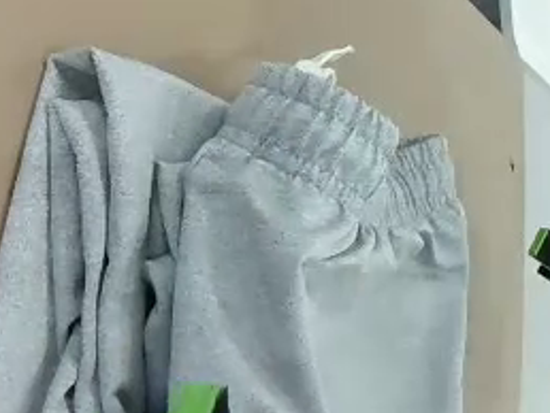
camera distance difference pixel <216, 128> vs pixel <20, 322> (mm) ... 78
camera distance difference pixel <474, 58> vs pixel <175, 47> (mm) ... 367
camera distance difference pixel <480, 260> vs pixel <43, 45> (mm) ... 439
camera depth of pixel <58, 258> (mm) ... 255
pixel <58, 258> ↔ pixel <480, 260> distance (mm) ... 505
